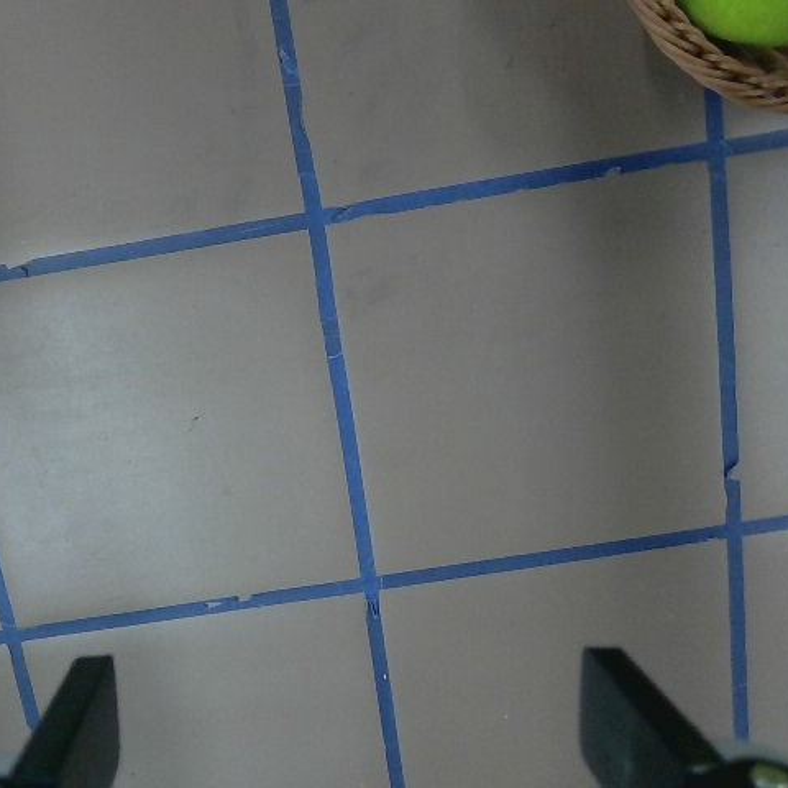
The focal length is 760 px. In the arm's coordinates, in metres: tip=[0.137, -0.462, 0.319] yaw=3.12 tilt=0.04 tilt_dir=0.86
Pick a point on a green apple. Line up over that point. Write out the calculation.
Green apple: pixel (760, 25)
Going straight down, the gripper lands at: (321, 412)
Error right in the image ~ 0.213 m
Error up in the image ~ 0.199 m
Image right, in the arm's axes = (cos(yaw), sin(yaw)) = (cos(3.12), sin(3.12)) = (-1.000, 0.022)
Image up, in the arm's axes = (-sin(yaw), cos(yaw)) = (-0.022, -1.000)
Move = error right * image right + error up * image up = 0.213 * (-1.000, 0.022) + 0.199 * (-0.022, -1.000) = (-0.217, -0.194) m
Goal = tip + move = (0.137, -0.462) + (-0.217, -0.194) = (-0.080, -0.656) m
Length of the move = sqrt((-0.217)**2 + (-0.194)**2) = 0.291 m
Lined up to begin with (within 0.02 m)? 0.291 >= 0.02, so no
